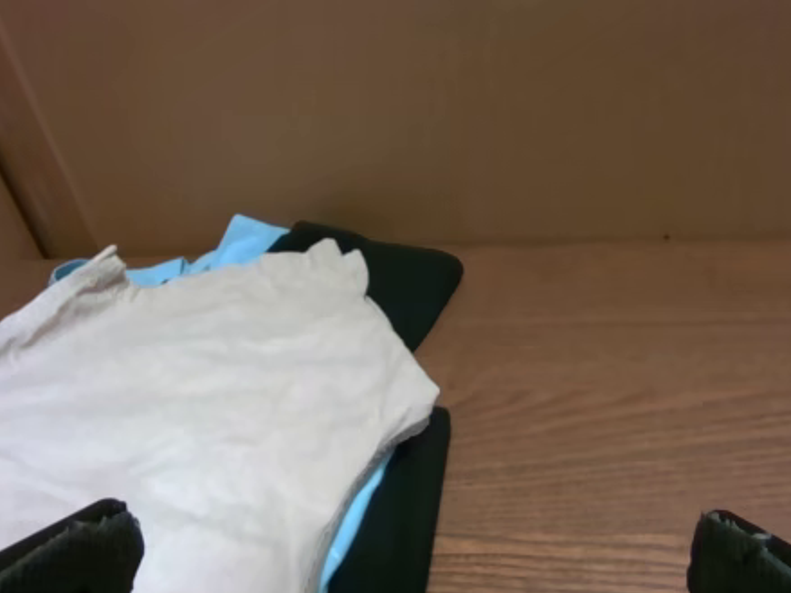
The arm's lateral step to align the jaws with the black trousers @ <399, 280> is 0.016 meters to the left.
The sideways correction needed to align the end effector with the khaki shorts @ <146, 415> is 0.154 meters to the left.
The approach-axis offset between the TCP and the khaki shorts @ <146, 415> is 0.205 meters.
From the look of it, the black trousers @ <399, 280> are 0.523 meters from the camera.
